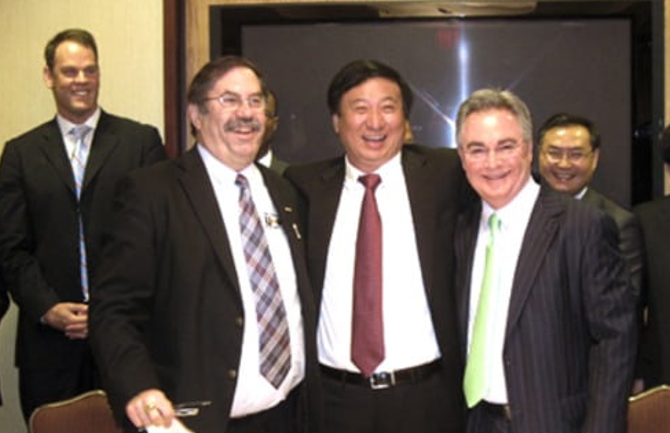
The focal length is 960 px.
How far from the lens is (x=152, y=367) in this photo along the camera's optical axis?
2.23 m

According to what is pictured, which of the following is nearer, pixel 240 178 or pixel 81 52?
pixel 240 178

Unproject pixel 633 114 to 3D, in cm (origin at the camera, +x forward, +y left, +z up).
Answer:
(399, -125, 43)

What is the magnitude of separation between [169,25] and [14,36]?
0.72 meters

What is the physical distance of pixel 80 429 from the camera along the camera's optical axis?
8.31 feet

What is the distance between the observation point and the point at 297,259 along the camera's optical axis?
2588mm

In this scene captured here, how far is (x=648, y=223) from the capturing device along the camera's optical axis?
3.35 m

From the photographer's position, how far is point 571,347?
235cm

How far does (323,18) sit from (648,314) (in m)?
1.81

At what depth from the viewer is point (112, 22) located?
4198 mm

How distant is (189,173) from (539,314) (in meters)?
0.97

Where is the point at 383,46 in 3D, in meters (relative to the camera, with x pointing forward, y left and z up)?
(4.10, -0.21, 0.72)

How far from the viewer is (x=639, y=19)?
398 centimetres

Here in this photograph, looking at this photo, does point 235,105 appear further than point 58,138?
No

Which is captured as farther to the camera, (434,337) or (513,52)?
(513,52)

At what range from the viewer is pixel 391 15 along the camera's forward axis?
160 inches

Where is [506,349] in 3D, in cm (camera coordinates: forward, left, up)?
(234, -42, -33)

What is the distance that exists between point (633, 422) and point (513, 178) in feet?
2.50

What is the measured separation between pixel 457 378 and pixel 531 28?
1966 millimetres

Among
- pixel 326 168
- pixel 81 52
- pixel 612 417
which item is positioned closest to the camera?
pixel 612 417

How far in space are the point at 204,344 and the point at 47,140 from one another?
144cm

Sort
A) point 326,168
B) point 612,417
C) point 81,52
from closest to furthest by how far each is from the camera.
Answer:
point 612,417 < point 326,168 < point 81,52

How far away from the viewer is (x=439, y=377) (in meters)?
2.59
